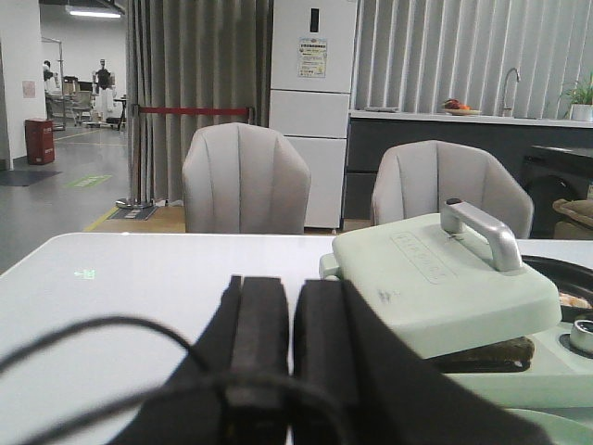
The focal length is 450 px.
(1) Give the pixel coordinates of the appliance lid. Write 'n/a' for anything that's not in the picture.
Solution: (x=422, y=255)
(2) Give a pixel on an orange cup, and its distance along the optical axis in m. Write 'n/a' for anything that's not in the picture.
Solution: n/a
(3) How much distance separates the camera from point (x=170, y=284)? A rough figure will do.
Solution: 0.67m
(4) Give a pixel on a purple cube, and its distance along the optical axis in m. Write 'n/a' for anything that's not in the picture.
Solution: n/a
